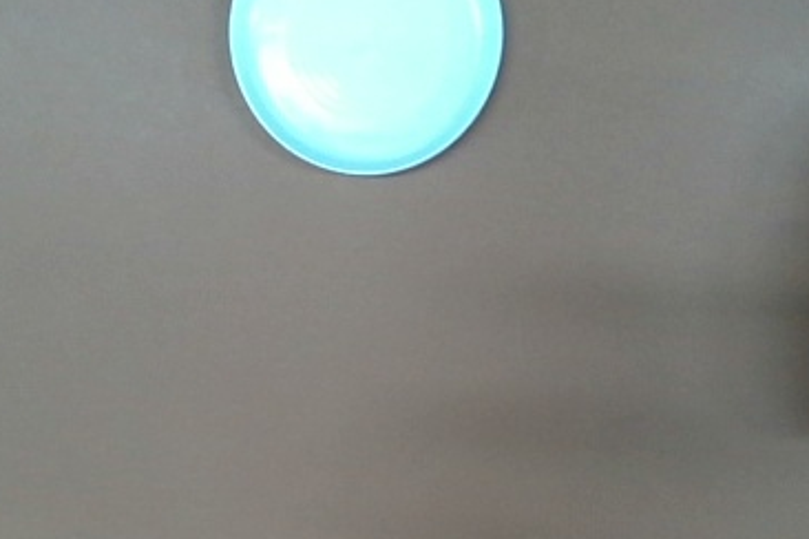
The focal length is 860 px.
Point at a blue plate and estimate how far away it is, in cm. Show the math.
Position in the image: (365, 3)
Endpoints: (230, 32), (502, 32)
Size in pixels = 502 - 230 = 272 px
True size ≈ 18.5 cm
Distance = focal length × true size / size in pixels = 860 × 18.5 / 272 = 58.5 cm
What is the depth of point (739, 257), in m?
0.625
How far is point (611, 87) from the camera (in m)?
0.600
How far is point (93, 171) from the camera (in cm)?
61.9
